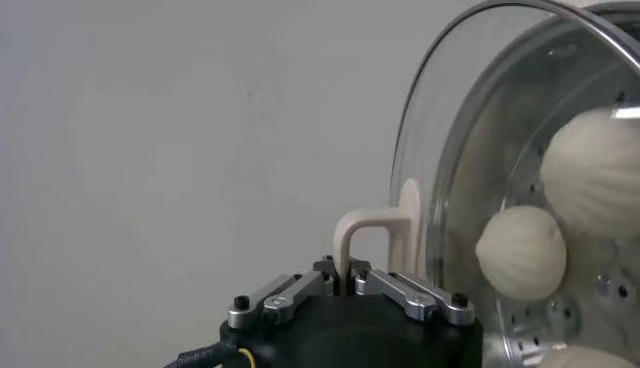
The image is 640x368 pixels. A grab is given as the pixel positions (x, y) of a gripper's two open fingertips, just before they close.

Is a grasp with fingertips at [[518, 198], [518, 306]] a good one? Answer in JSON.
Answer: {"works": true}

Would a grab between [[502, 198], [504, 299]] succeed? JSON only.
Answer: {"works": false, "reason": "slips"}

